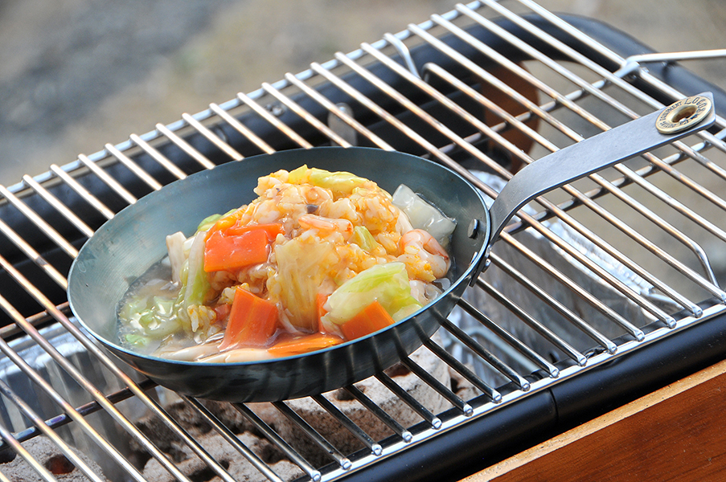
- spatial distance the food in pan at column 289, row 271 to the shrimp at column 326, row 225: 1.0 inches
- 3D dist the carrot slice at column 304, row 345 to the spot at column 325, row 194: 3.0 inches
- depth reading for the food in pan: 17.0 inches
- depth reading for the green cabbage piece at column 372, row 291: 16.5 inches
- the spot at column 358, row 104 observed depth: 24.9 inches
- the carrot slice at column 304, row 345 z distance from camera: 16.4 inches
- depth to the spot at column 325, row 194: 18.0 inches
